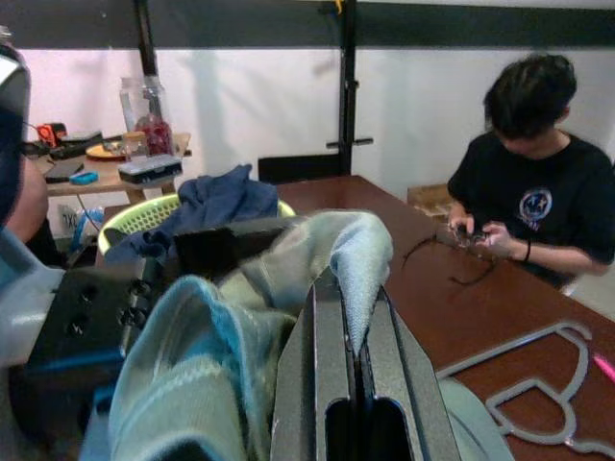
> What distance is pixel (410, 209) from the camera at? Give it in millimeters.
I'd estimate 922 mm.
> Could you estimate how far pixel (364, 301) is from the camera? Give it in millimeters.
The camera is 82 mm from pixel (364, 301).
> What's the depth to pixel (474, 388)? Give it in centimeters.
It's roughly 44.5 cm from the lens.
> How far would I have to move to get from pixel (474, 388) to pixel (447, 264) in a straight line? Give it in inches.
About 11.0 in, straight-line.
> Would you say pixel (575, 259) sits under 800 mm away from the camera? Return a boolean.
False
